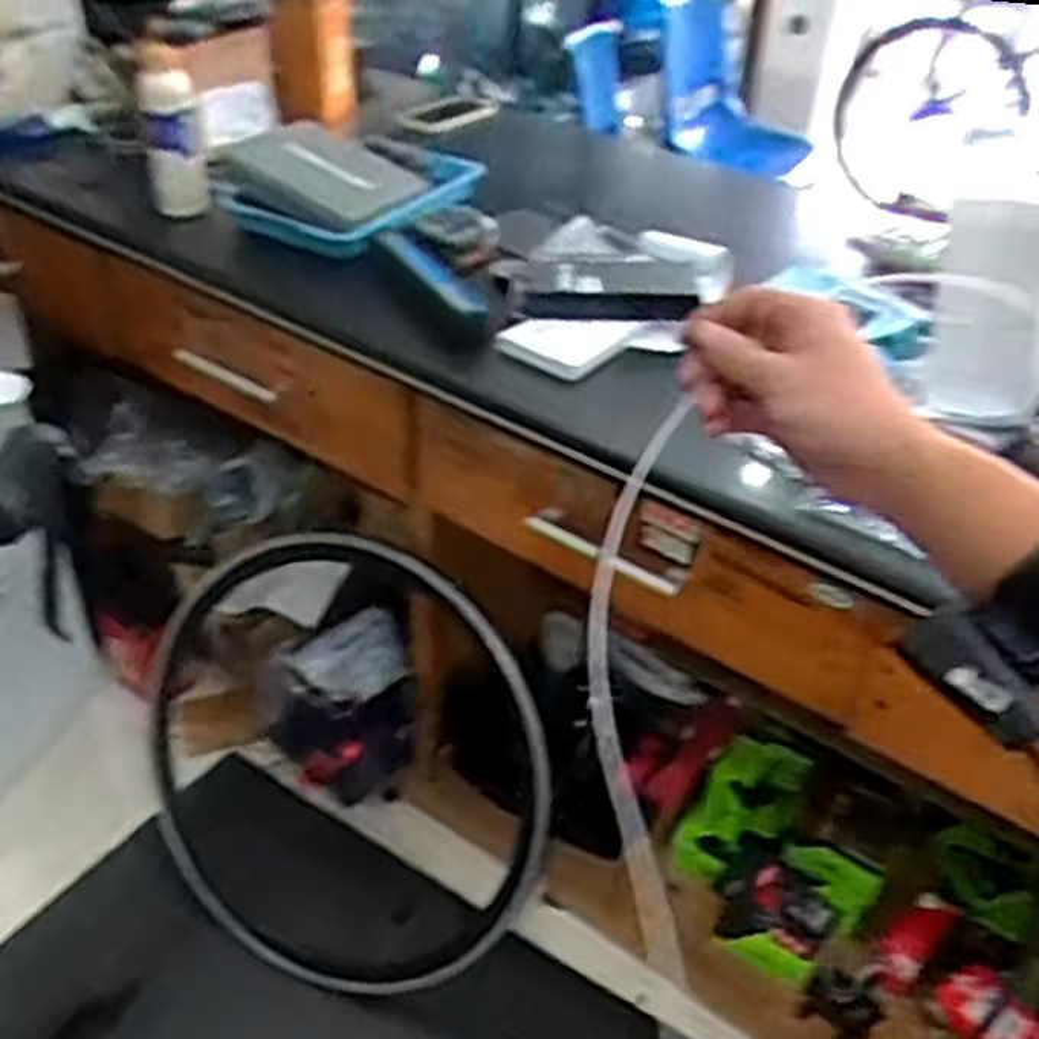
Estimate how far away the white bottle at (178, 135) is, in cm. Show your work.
Edge pixels: (162, 69), (186, 219)
Real size ≈ 20.1 cm
Apparent size = sqrt((186 - 162)^2 + (219 - 69)^2) = 152 px
Focal length ≈ 1050 px
Depth = focal length * real size / apparent size = 1050 * 20.1 / 152 = 138.8 cm
